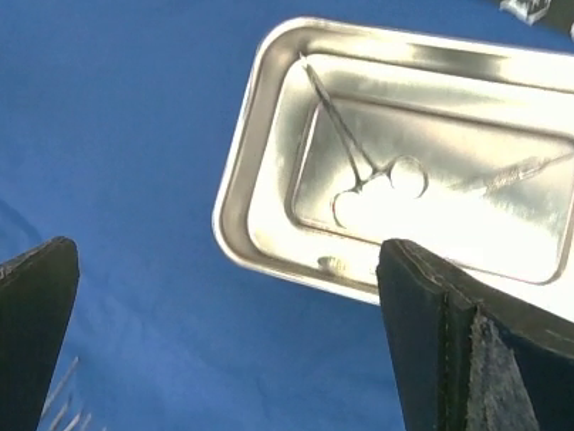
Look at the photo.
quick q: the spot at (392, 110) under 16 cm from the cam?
no
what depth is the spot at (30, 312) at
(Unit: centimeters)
about 11.3 cm
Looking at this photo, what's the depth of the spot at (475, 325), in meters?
about 0.091 m
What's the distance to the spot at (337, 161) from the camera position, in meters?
about 0.375 m
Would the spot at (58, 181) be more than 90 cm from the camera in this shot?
no
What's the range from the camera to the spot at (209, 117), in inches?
about 15.7 in
